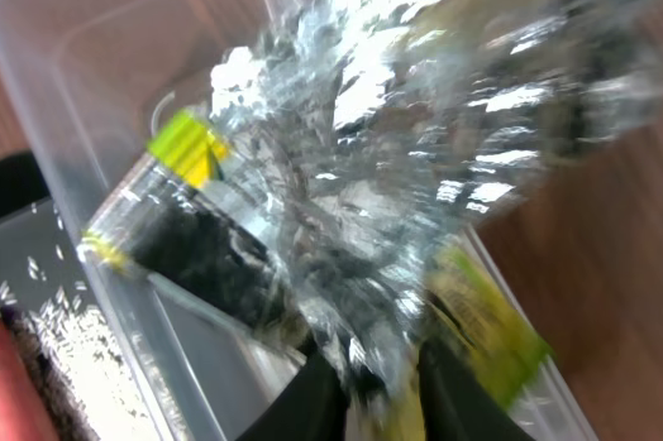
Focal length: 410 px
To grasp the carrot, the jaws have to slide left.
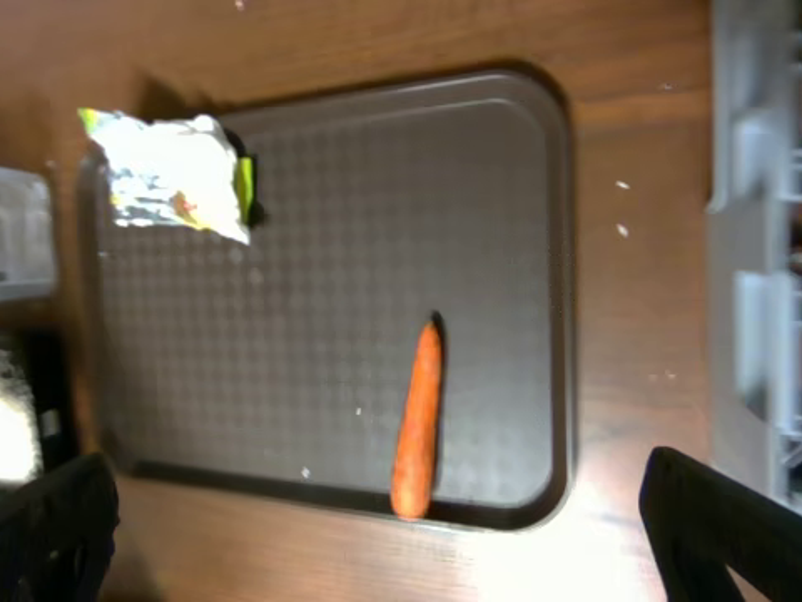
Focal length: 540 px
To grasp the carrot at (413, 467), the jaws have to slide right.
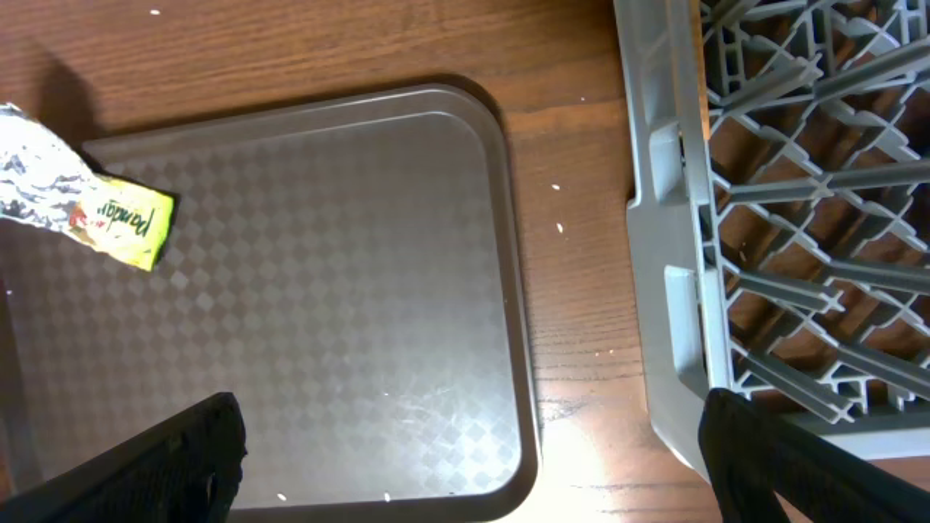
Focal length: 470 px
To grasp the wrapper, the jaws have to slide left.
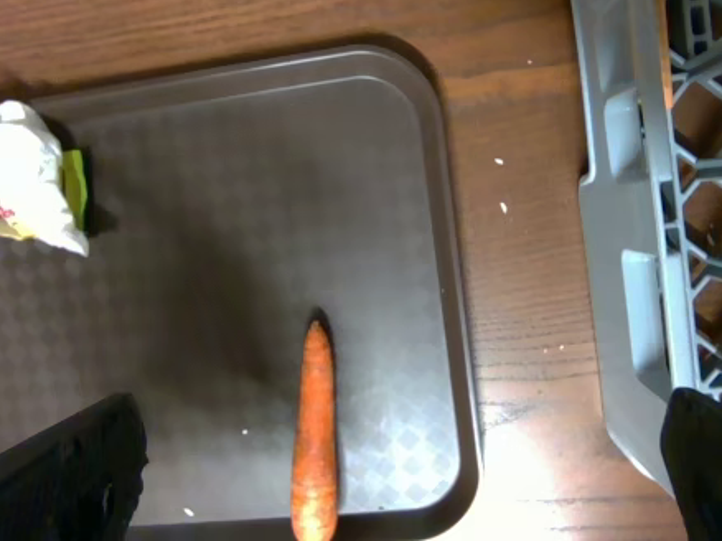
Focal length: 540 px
To grasp the carrot, the jaws have to slide left.
